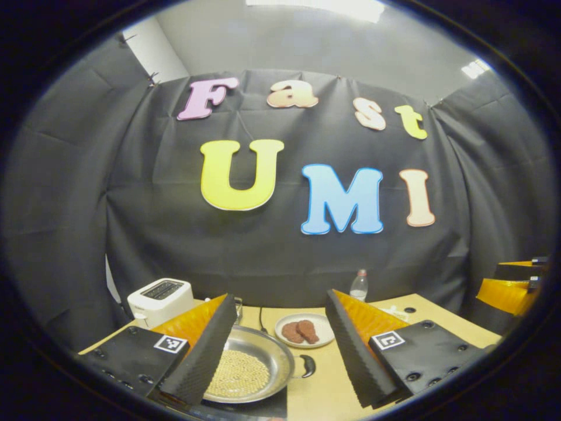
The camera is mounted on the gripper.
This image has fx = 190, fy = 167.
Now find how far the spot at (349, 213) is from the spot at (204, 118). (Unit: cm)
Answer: 83.3 centimeters
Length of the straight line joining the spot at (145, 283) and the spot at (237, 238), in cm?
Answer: 53.7 centimeters
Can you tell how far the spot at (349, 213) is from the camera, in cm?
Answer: 74.2 centimeters
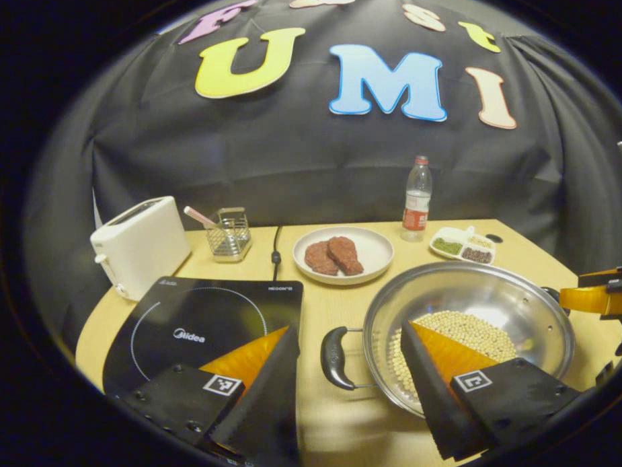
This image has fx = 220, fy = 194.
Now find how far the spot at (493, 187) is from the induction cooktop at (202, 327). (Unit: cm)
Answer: 88.1 centimeters
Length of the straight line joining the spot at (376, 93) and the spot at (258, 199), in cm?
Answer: 49.3 centimeters
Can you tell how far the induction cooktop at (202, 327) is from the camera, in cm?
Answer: 22.9 centimeters
